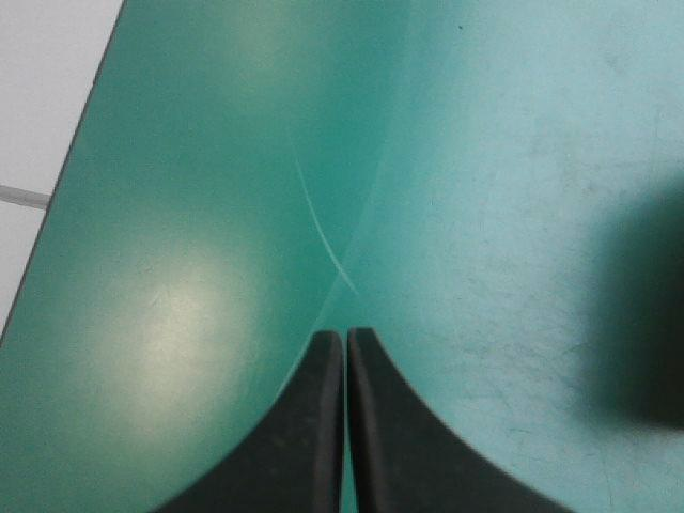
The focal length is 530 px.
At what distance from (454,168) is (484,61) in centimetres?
7.1

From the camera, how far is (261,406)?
1.016 feet

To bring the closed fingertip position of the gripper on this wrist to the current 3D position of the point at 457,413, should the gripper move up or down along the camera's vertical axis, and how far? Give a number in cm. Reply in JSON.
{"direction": "down", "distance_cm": 7.2}

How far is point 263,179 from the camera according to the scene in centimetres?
33.2

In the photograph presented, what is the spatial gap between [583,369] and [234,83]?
0.887 feet

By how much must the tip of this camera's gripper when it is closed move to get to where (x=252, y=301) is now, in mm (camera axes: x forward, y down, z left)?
(200, 12, 53)

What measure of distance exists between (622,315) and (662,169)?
89 mm

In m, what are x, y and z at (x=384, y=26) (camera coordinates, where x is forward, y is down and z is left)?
(0.339, -0.131, -0.029)

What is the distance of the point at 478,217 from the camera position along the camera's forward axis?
0.315m

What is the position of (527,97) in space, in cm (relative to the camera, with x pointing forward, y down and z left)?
(32.3, -8.1, -11.5)

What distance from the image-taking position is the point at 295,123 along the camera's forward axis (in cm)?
33.5

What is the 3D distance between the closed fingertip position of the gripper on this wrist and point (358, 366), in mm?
24

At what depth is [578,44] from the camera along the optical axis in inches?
12.80

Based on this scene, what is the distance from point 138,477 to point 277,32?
0.936 feet

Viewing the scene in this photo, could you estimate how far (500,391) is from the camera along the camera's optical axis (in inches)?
11.77

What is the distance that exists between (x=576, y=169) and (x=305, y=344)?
7.52 inches

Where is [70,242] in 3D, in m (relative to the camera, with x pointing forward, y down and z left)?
(0.337, 0.007, 0.169)

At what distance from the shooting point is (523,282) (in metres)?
0.307

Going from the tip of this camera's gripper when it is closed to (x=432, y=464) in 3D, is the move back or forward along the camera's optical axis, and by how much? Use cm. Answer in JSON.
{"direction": "back", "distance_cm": 5.2}

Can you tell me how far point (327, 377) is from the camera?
94 millimetres

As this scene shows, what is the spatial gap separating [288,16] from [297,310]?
190mm

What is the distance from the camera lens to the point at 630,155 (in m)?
0.313
